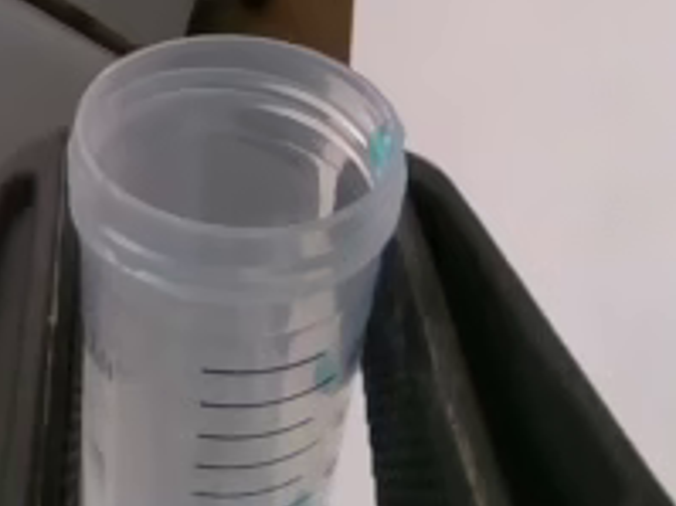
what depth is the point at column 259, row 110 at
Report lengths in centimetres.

11 centimetres

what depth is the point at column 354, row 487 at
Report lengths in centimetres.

40 centimetres

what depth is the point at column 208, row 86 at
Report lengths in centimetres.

11 centimetres

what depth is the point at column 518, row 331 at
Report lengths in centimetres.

10 centimetres

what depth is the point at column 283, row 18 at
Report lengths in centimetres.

169 centimetres

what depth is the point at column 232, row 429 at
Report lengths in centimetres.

11 centimetres

